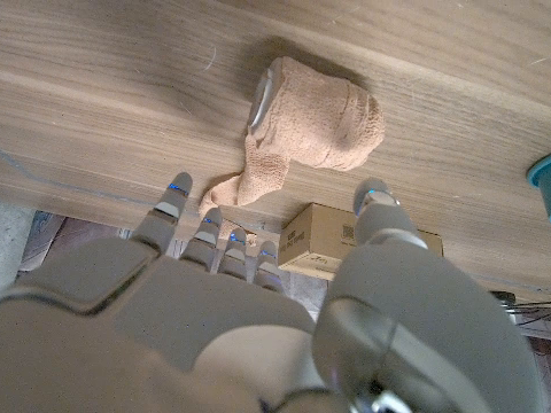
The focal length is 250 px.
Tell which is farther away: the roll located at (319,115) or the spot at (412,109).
the spot at (412,109)
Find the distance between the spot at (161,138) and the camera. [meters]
0.269 meters
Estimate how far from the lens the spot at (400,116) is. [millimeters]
210 millimeters
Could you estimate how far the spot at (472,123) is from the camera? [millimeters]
210 millimeters
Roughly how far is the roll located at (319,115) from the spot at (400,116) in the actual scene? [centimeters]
9.0 centimeters
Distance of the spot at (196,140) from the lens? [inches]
10.4 inches
